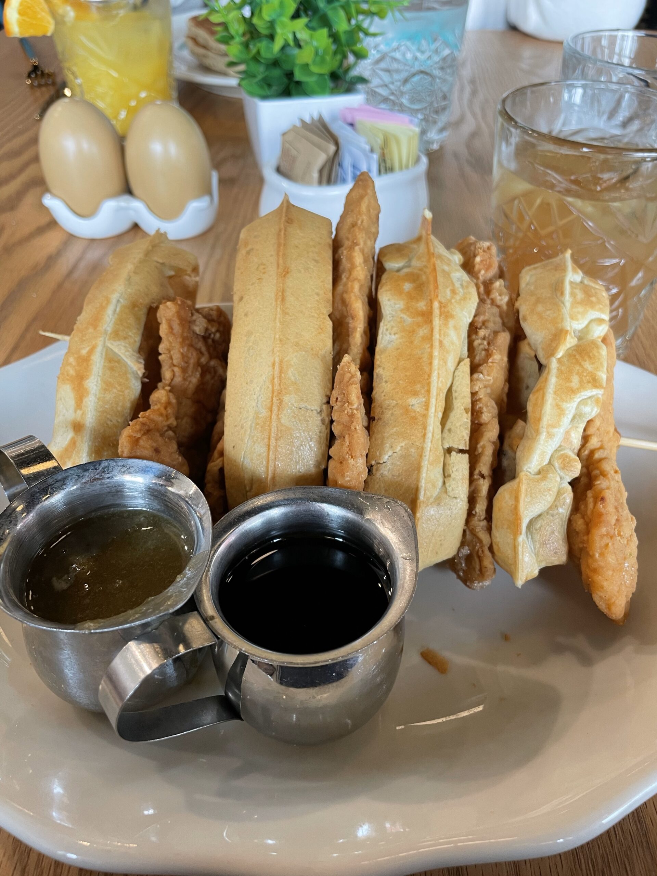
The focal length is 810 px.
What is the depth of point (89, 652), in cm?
26.0
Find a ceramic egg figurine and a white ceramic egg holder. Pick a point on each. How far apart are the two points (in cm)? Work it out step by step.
Ceramic egg figurine: at (166, 159), depth ~ 47.3 cm
White ceramic egg holder: at (138, 216), depth ~ 49.7 cm
Difference across the image ~ 3.4 cm
Depth difference = 49.7 - 47.3 = 2.4 cm
Total distance = sqrt(difference across the image**2 + depth difference**2) = sqrt(3.4**2 + 2.4**2) = 4.2 cm
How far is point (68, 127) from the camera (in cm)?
46.4
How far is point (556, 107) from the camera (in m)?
0.427
